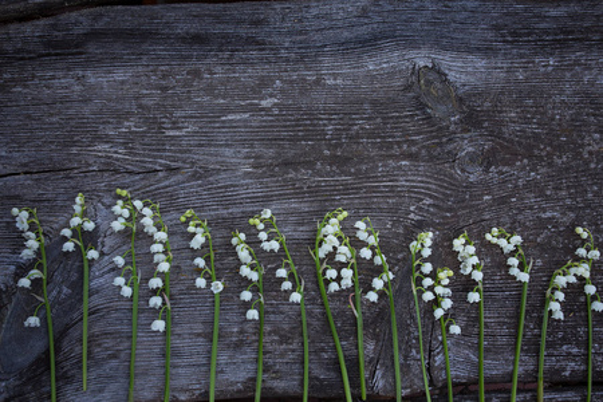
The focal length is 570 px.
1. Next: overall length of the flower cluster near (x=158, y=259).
around 7.4 centimeters
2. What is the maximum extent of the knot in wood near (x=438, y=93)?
I'd put the knot in wood near (x=438, y=93) at 3.7 centimeters.
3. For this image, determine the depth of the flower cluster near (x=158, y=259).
Roughly 32.2 centimeters from the viewpoint.
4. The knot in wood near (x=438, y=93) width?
It measures about 2.0 centimeters.
